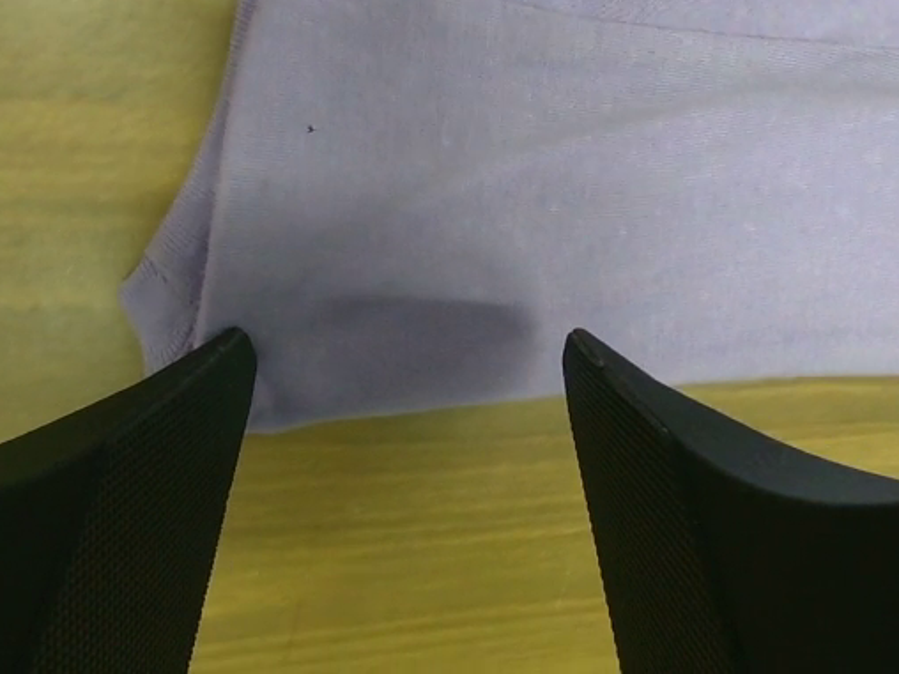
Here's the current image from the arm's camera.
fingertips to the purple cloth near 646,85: 8 centimetres.
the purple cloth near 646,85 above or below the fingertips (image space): Above.
